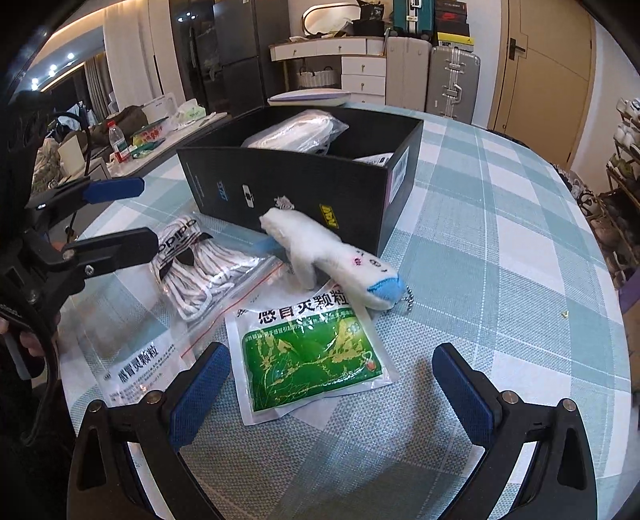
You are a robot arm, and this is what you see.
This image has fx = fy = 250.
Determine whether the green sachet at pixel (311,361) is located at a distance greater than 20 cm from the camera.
No

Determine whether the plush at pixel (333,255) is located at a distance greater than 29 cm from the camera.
No

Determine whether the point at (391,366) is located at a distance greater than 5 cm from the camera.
Yes

